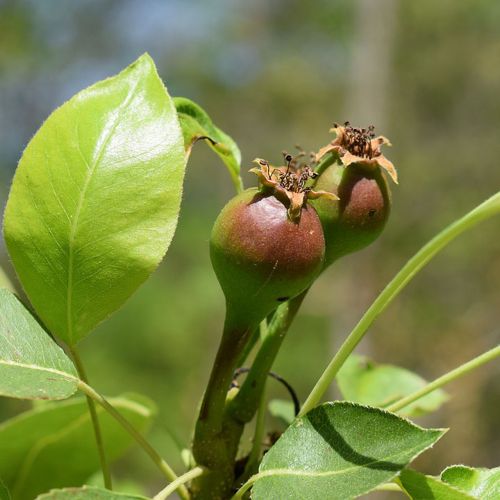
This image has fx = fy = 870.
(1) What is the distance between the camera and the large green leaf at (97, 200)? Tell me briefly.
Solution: Close to 0.139m.
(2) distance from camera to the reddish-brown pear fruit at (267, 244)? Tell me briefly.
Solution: 0.133m, roughly.
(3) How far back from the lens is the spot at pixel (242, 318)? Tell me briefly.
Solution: It's about 0.142m away.
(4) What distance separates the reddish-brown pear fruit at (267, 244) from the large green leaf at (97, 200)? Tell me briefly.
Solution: My estimate is 0.029m.
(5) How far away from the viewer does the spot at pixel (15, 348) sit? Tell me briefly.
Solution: That's 0.135m.
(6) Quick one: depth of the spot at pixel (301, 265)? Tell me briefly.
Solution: The spot at pixel (301, 265) sits about 0.133m away.
